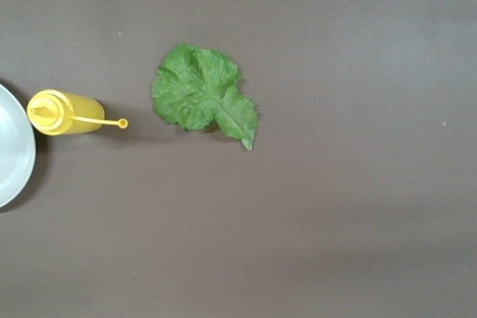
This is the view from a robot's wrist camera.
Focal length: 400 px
### Panning a tight window horizontally from the yellow bottle at pixel (56,112) toward the lettuce: is that a pan to the right or left?
right

### If a sideways scanning beam hits the yellow bottle at pixel (56,112) after the lettuce, is it travelling toward the left or right?
left

